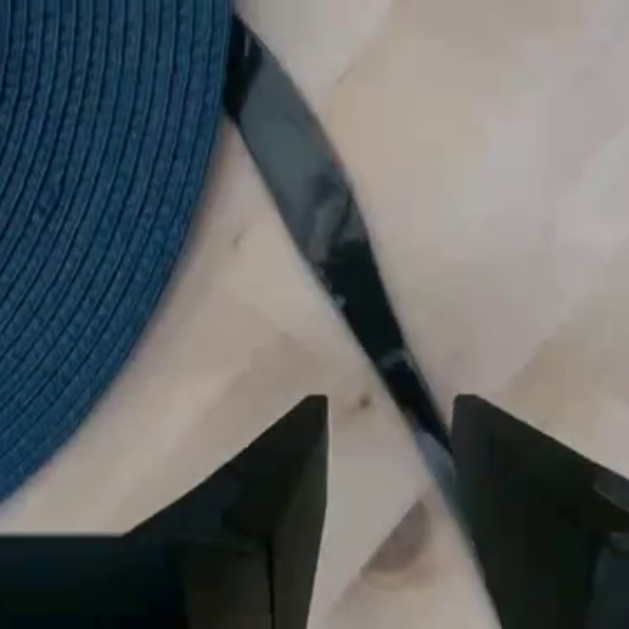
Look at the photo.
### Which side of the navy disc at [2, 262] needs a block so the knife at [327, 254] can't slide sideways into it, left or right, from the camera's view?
Right

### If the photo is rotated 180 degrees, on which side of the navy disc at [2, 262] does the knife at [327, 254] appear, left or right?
Left

